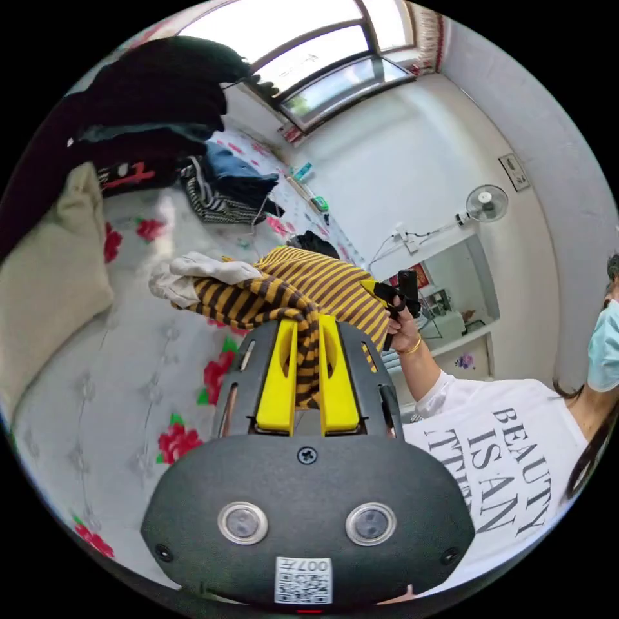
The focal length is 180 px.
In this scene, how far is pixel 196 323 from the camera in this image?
31.6 centimetres

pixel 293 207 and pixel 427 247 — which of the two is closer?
pixel 293 207

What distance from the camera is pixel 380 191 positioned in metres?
1.649

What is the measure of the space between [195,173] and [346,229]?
1.854 m

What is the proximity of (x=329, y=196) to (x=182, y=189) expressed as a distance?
188.5 centimetres

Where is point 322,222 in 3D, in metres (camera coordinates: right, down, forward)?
(0.100, -0.921, 1.666)

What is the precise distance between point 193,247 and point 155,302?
20.6 centimetres

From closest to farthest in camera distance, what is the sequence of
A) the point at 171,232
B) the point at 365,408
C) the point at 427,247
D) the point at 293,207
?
the point at 365,408 → the point at 171,232 → the point at 293,207 → the point at 427,247

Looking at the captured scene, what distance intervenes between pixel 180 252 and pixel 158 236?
7.2cm

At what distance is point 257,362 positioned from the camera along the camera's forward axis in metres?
0.082

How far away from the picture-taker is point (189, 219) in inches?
16.18

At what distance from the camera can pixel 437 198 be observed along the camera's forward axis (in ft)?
4.659

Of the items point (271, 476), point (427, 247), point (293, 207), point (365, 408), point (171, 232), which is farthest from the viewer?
point (427, 247)

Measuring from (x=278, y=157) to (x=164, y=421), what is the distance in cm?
243.7

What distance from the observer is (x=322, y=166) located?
1741 mm

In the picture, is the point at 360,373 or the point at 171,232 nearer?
the point at 360,373

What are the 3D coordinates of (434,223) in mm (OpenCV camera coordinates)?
(1314, -982, 1542)

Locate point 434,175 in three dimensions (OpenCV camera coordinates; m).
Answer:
(1.308, -1.494, 1.321)

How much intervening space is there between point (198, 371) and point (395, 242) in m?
2.113

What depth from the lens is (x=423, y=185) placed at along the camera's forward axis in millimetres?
1425

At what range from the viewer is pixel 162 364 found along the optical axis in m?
0.231

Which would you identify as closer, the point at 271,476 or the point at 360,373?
the point at 271,476

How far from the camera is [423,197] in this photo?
1484 millimetres
